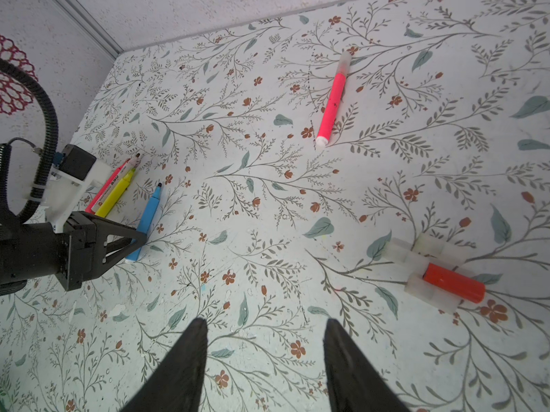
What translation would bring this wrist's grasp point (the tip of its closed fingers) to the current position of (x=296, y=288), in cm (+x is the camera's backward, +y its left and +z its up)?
(-15.2, -2.8, -3.3)

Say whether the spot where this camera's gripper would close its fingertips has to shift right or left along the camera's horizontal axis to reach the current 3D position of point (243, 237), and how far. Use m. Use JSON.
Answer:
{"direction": "left", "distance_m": 0.035}

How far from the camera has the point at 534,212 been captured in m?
0.201

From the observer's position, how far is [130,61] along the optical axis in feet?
1.899

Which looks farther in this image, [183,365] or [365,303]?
[365,303]

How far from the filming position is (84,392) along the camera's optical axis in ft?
0.972

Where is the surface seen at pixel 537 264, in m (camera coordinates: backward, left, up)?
(-0.190, -0.205, -0.043)

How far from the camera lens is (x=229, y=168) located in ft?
1.102

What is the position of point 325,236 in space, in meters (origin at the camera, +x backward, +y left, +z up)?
(-0.255, -0.054, -0.031)

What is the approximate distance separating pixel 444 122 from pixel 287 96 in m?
0.200

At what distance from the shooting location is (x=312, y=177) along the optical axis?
28.4 cm

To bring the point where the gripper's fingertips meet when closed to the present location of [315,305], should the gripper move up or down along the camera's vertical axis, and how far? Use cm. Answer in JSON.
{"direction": "down", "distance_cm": 4.5}

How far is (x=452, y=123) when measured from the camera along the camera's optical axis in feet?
0.810

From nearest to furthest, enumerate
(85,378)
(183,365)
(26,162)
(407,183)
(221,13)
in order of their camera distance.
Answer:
1. (183,365)
2. (407,183)
3. (85,378)
4. (221,13)
5. (26,162)

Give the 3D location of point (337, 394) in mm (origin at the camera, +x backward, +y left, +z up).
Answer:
(-82, -21, -61)

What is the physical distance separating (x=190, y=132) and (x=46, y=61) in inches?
19.66

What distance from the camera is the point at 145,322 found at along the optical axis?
299 mm

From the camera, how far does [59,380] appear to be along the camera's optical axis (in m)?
0.317

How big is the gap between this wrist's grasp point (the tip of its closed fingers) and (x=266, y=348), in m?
0.168

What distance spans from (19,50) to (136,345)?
0.687 meters

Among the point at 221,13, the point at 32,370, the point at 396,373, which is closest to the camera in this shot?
the point at 396,373

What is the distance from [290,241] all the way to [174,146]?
0.273 meters

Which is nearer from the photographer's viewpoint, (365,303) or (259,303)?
(365,303)

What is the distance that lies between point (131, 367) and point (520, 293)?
0.403 metres

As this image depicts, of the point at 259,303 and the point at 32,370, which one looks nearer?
the point at 259,303

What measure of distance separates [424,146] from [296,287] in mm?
194

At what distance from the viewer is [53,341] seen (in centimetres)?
34.6
